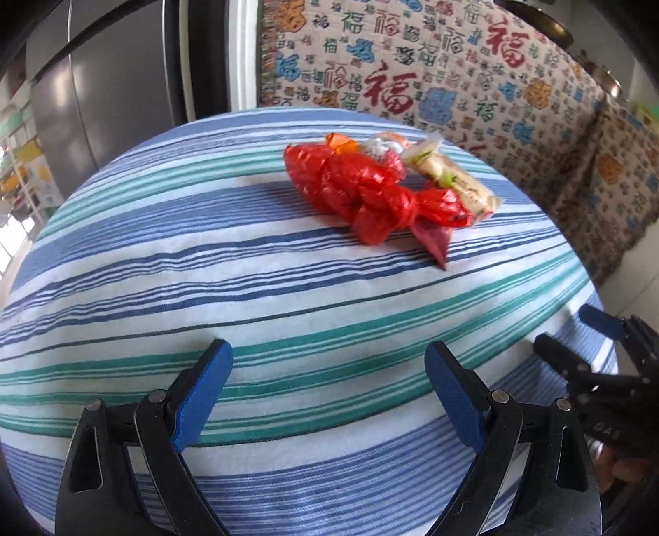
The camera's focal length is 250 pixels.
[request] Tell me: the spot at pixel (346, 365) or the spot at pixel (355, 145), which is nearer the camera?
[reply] spot at pixel (346, 365)
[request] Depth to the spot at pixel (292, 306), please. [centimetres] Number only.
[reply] 13.7
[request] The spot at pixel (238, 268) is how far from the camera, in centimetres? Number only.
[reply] 14.7
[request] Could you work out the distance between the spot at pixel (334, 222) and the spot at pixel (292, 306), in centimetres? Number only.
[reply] 7.4
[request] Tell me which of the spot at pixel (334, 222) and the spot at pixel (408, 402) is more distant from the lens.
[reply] spot at pixel (334, 222)
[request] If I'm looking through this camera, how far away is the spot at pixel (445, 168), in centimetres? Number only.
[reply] 16.8
